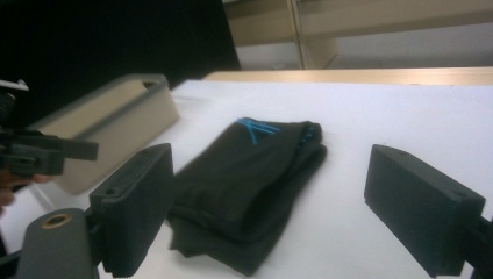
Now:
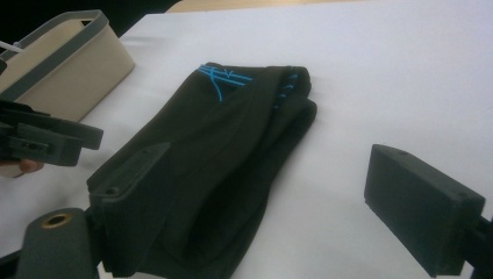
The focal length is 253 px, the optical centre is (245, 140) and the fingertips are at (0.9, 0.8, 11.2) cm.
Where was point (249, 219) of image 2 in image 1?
[280, 219]
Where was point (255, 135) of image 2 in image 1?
[285, 163]
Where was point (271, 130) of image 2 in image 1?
[295, 162]
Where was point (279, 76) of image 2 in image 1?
[302, 127]
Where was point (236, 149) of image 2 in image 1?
[271, 171]
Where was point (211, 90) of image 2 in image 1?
[247, 135]
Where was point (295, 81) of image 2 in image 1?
[312, 132]
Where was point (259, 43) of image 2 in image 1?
[283, 107]
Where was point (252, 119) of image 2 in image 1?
[282, 153]
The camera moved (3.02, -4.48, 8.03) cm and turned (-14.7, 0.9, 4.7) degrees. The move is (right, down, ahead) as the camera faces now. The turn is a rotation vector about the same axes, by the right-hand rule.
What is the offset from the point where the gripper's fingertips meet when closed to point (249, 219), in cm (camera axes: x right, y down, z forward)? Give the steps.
Match in image 1: (280, 219)
Lens distortion: small
With the camera's turn undone = (280, 219) rotated by (14.7, -0.9, -4.7) degrees = (278, 149)
Shift in y = 149 - 219 = -70 px
Pixels from centre = 149 - 140 = 9 px
Depth = (focal length * move down - pixels from centre * move ahead) / shift = (253 * (-4.48) - 9 * 8.03) / (-70) = (-1133.44 - 72.27) / (-70) = -1205.71 / (-70) = 17.2 cm
Right of the camera = (x - centre x) * depth / focal length = (249 - 245) * 17.2 / 253 = 0.3 cm
Down from the camera = (y - centre y) * depth / focal length = (219 - 140) * 17.2 / 253 = 5.4 cm
Offset = (right, down, depth) - fingertips = (0.3, 5.4, 17.2) - (0.9, 0.8, 11.2) = (-0.6, 4.6, 6.0) cm
Is that point where the fingertips would close? no
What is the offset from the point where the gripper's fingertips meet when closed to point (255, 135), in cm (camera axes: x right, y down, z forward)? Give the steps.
Match in image 1: (285, 163)
Lens distortion: small
With the camera's turn undone = (285, 163) rotated by (14.7, -0.9, -4.7) degrees = (280, 94)
Shift in y = 94 - 135 = -41 px
Pixels from centre = 94 - 140 = -46 px
Depth = (focal length * move down - pixels from centre * move ahead) / shift = (253 * (-4.48) - (-46) * 8.03) / (-41) = (-1133.44 - (-369.38)) / (-41) = -764.06 / (-41) = 18.6 cm
Right of the camera = (x - centre x) * depth / focal length = (255 - 245) * 18.6 / 253 = 0.7 cm
Down from the camera = (y - centre y) * depth / focal length = (135 - 140) * 18.6 / 253 = -0.4 cm
Offset = (right, down, depth) - fingertips = (0.7, -0.4, 18.6) - (0.9, 0.8, 11.2) = (-0.2, -1.2, 7.4) cm
Is that point where the fingertips would close? no
